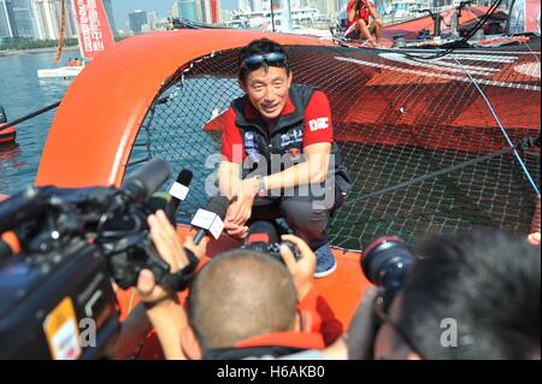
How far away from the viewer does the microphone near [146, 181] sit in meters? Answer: 1.65 metres
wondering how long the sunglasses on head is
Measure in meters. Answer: 0.15 metres
